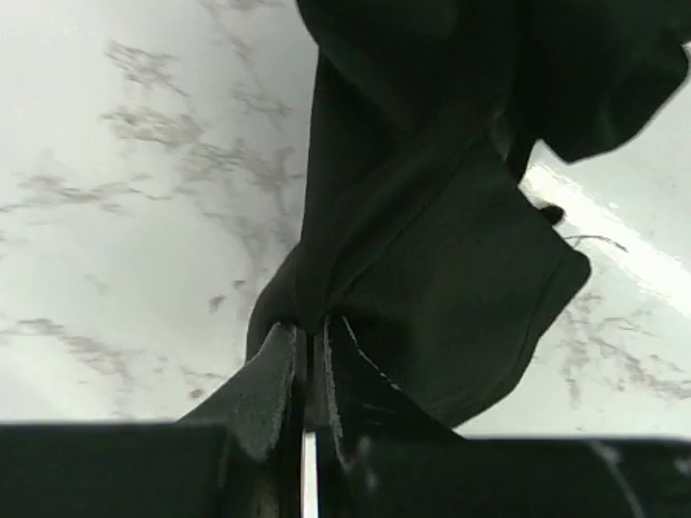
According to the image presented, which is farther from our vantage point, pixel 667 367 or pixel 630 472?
pixel 667 367

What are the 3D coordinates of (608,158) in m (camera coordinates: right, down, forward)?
(0.165, -0.064, 0.383)

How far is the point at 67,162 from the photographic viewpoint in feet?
1.347

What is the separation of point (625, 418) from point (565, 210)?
0.135m

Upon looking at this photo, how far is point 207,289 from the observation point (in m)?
0.405

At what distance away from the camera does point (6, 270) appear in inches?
16.36

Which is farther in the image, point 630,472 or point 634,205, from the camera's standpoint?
point 634,205

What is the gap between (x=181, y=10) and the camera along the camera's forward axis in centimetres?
40.3

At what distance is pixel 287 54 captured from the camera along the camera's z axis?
0.397 metres

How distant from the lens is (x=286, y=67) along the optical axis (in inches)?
15.65

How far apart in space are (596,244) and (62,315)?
35.9 cm

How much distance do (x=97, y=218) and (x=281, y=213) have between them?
0.129 meters

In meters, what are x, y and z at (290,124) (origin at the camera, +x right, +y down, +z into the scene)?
(-0.037, -0.090, 0.398)

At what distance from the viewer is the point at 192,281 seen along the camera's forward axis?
0.405 metres

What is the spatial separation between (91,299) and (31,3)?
21.5 cm

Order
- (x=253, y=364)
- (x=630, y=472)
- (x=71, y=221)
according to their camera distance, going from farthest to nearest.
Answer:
(x=71, y=221), (x=253, y=364), (x=630, y=472)

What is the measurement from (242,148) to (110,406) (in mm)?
199

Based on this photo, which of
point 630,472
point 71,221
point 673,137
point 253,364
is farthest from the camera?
point 71,221

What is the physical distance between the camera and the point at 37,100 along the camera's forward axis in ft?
1.351

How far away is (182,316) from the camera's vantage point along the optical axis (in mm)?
406

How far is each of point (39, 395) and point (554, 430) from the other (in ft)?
1.140

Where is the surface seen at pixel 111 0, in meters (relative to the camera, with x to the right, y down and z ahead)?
(-0.163, -0.180, 0.406)
